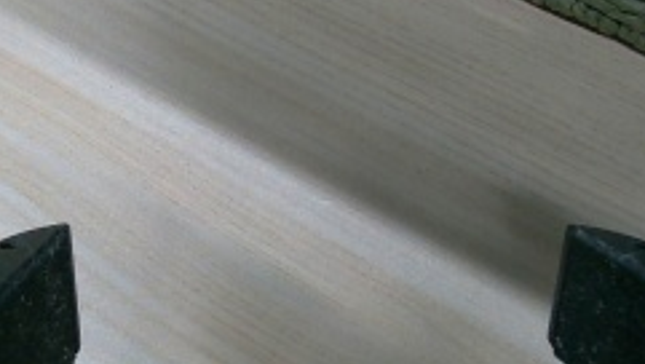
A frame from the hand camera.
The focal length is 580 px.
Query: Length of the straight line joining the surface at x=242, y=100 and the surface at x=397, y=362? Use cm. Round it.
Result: 7cm
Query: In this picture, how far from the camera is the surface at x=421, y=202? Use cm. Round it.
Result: Somewhere near 13cm.
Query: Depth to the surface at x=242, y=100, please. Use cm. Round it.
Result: About 14cm from the camera.
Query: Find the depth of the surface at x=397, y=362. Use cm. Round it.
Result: 13cm or so.
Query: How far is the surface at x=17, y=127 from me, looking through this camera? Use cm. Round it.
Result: About 14cm from the camera.
